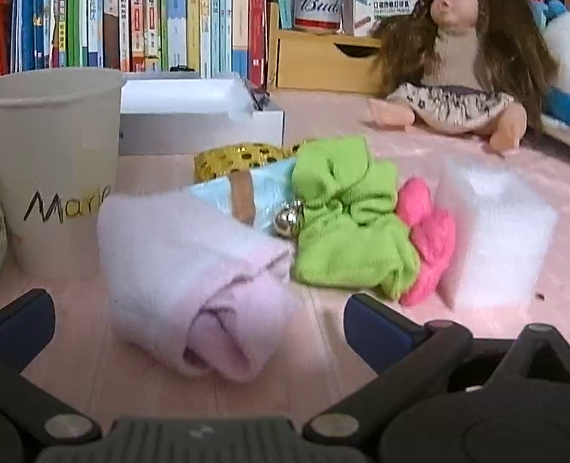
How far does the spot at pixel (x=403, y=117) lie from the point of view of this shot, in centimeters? 45.9 centimeters
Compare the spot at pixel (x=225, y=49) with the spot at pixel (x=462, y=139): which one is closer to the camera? the spot at pixel (x=462, y=139)
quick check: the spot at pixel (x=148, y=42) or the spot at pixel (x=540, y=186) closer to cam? the spot at pixel (x=540, y=186)
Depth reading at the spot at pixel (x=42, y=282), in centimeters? 18.9 centimeters
